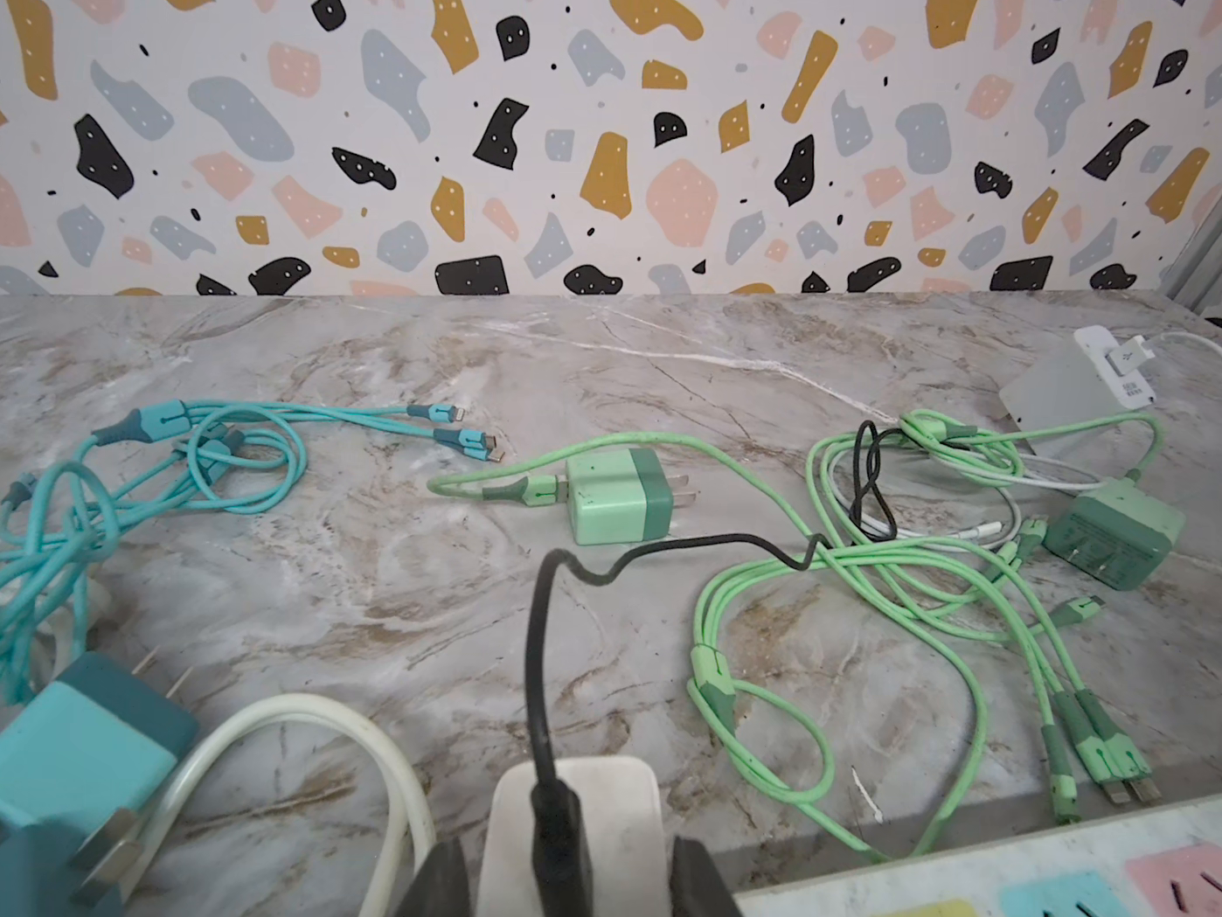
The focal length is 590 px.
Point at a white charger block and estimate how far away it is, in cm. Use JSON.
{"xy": [1086, 383], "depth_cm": 32.0}
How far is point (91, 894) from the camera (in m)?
0.144
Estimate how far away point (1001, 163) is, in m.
0.478
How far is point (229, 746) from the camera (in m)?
0.197
